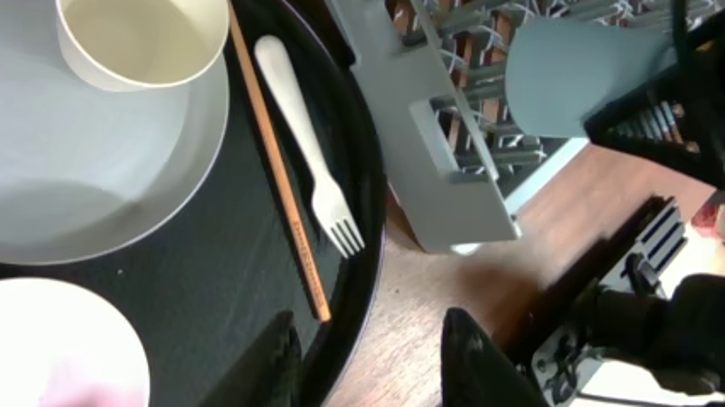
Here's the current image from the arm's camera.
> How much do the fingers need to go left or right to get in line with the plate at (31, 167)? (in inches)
left: 7.3 in
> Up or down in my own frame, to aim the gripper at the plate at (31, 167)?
down
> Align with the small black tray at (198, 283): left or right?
left
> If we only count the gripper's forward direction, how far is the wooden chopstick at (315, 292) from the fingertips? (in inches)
8.9 in
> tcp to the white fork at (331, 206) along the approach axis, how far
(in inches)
10.2 in
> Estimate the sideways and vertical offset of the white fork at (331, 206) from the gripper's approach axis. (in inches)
left: 1.2 in, then down: 5.5 in
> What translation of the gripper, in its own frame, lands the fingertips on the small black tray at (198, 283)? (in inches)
left: 4.3 in, then down: 6.1 in, then forward: 7.8 in
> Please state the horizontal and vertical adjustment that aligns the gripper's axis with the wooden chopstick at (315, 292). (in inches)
left: 1.6 in, then down: 7.4 in
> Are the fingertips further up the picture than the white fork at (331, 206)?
no
